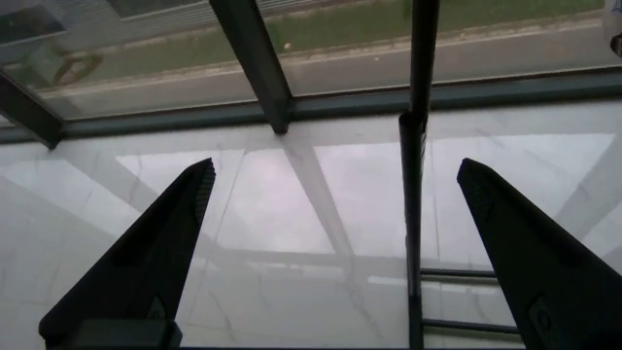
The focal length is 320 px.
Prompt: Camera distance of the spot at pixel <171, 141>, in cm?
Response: 155.7 centimeters.

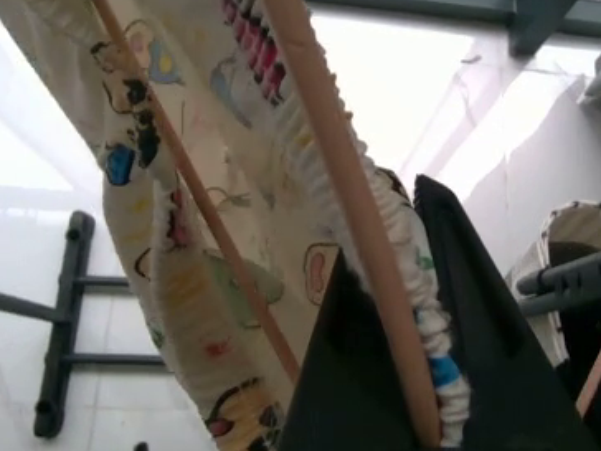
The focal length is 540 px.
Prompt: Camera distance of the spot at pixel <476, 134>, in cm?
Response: 119.8 centimeters.

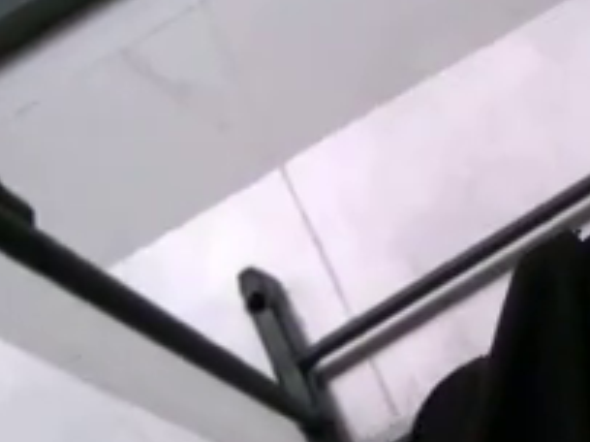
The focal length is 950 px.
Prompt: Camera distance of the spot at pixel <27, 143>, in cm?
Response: 135.7 centimeters.

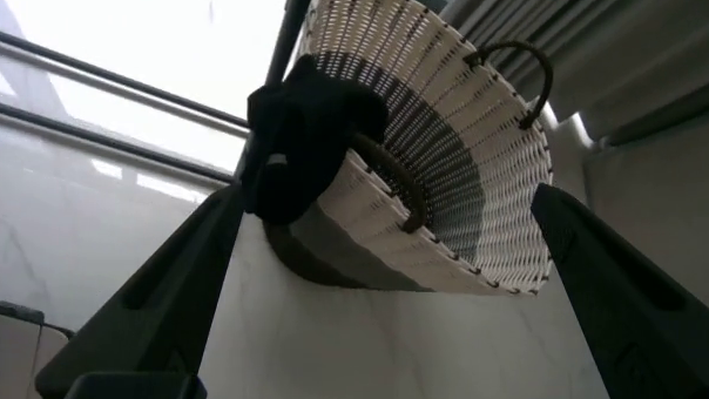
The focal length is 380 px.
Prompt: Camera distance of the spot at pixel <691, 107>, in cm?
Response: 114.6 centimeters.

